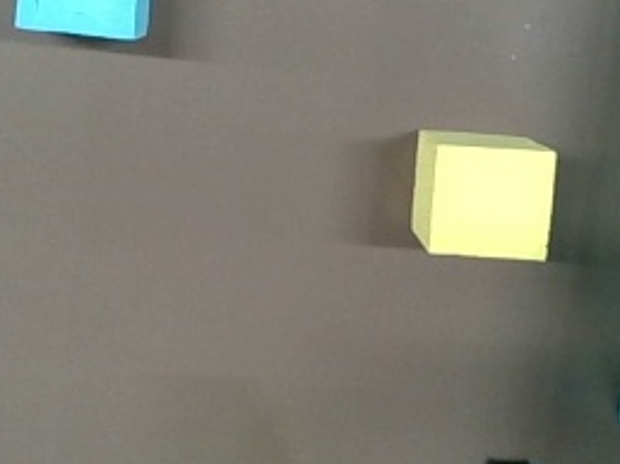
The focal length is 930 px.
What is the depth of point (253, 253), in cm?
55.9
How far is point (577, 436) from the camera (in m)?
0.581
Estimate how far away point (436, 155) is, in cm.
49.7
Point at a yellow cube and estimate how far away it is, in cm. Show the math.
Location: (479, 183)
Opposite edges: (478, 254), (488, 135)
Apparent span = √((488 − 478)² + (254 − 135)²) = 119 px
Actual span ≈ 6.5 cm
Distance = focal length × actual span ÷ apparent span = 930 × 6.5 ÷ 119 = 50.8 cm
